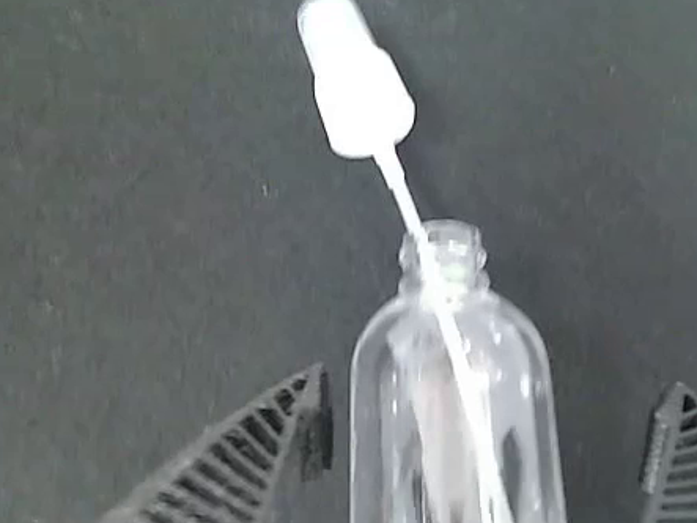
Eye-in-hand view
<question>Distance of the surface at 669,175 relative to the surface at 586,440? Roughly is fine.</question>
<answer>8 centimetres</answer>
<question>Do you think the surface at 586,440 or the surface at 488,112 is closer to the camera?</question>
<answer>the surface at 586,440</answer>
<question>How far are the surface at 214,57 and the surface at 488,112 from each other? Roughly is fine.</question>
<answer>8 centimetres</answer>
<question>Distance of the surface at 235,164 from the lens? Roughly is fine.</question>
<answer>20 centimetres</answer>
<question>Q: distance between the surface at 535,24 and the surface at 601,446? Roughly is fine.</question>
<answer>12 centimetres</answer>
